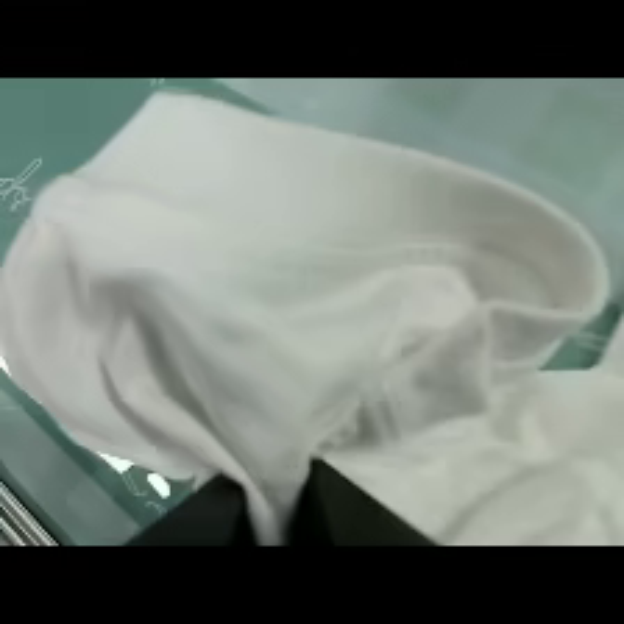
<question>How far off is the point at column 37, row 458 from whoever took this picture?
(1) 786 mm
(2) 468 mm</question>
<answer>(2)</answer>
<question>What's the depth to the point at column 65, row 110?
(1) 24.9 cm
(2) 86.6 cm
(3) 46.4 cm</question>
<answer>(3)</answer>
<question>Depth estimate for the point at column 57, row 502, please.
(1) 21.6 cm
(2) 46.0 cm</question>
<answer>(2)</answer>
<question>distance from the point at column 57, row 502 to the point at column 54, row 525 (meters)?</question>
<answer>0.016 m</answer>
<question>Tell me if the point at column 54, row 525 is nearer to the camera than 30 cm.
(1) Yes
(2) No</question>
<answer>(2)</answer>
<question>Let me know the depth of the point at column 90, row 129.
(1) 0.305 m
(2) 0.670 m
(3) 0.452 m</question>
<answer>(3)</answer>
